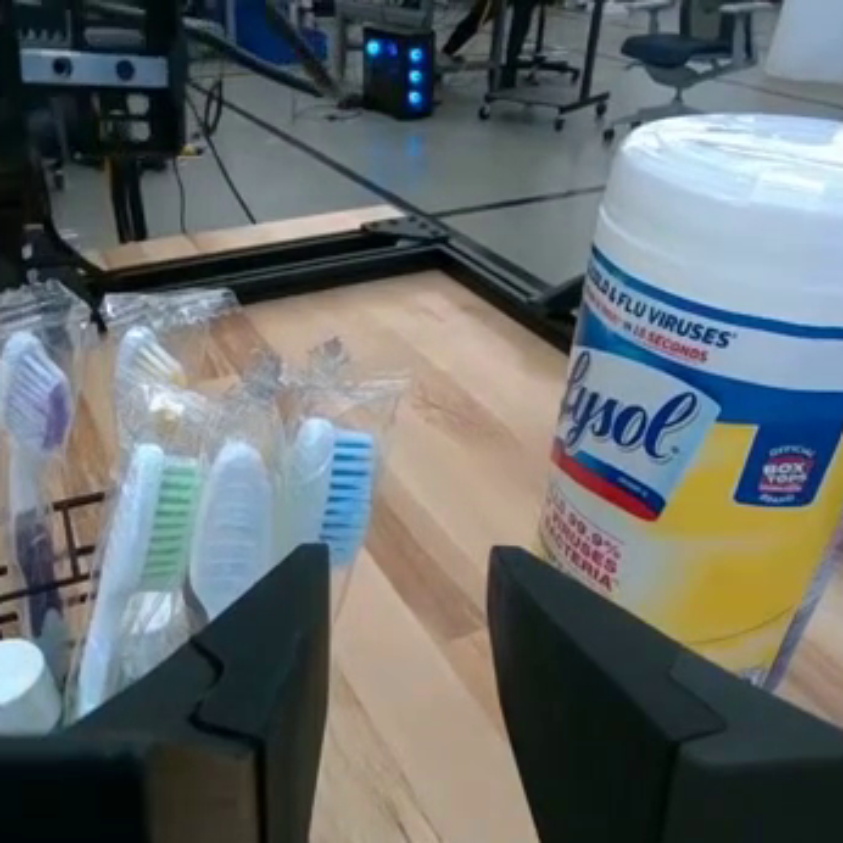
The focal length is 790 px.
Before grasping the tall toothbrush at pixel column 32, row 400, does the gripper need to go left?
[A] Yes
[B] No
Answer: A
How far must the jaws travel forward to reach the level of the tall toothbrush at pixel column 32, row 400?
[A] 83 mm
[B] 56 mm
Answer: A
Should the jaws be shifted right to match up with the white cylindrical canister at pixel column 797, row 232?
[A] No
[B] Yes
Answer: B
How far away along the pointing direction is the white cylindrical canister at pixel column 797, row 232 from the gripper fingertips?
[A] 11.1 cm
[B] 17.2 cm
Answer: A
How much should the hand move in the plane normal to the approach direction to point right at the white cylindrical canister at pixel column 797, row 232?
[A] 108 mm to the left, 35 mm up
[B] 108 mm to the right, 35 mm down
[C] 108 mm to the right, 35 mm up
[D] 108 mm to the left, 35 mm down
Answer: C
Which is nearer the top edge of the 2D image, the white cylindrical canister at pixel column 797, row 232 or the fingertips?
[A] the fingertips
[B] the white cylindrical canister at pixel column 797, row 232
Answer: B
